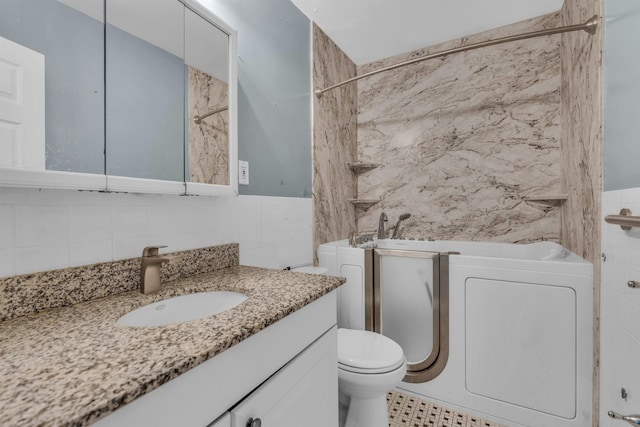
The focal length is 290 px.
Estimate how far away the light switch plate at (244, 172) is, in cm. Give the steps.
Edges: (244, 160), (243, 185)
Real size ≈ 12.9 cm
Size in pixels = sqrt((244 - 243)^2 + (185 - 160)^2) = 25 px
Depth = focal length * real size / size in pixels = 290 * 12.9 / 25 = 149.6 cm
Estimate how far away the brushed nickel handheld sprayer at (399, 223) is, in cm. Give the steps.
Edges: (407, 212), (391, 238)
Real size ≈ 27.4 cm
Size in pixels = sqrt((407 - 391)^2 + (238 - 212)^2) = 31 px
Depth = focal length * real size / size in pixels = 290 * 27.4 / 31 = 256.3 cm
